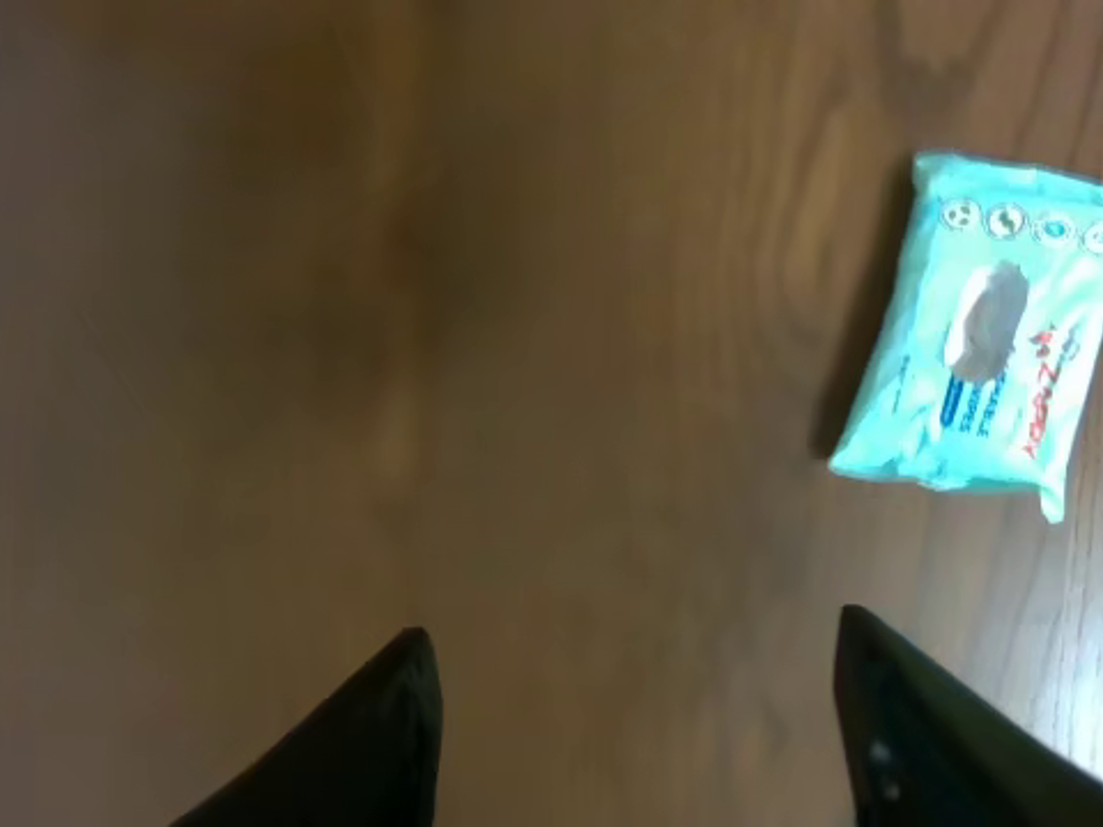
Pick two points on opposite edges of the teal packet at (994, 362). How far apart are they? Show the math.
Real span ≈ 12.4 cm
Edges: (958, 490), (1048, 172)
Span in pixels = √((1048 - 958)² + (490 - 172)²) = 330 px
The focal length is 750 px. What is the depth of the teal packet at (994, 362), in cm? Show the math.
Depth = focal length × real span / span in pixels = 750 × 12.4 / 330 = 28.2 cm
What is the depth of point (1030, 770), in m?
0.06
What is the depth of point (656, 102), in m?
0.32
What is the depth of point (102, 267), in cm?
36.4
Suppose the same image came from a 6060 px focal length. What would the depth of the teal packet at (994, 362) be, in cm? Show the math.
Depth = focal length × real span / span in pixels = 6060 × 12.4 / 330 = 227.7 cm
